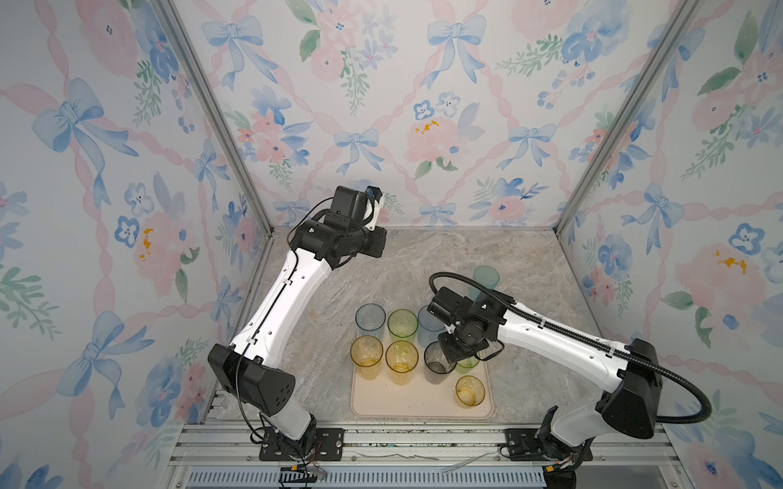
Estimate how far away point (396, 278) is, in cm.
109.5
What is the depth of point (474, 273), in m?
0.970
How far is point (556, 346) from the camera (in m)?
0.473
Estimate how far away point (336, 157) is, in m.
1.049
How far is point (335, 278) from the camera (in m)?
1.090
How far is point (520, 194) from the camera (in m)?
1.174
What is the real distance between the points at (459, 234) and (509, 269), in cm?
24.4
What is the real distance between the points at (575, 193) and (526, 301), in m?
0.468
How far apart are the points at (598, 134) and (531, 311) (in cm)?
79.8
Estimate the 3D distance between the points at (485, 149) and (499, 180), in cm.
14.7
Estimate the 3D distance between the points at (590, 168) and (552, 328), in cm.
82.7
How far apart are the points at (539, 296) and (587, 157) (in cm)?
50.4
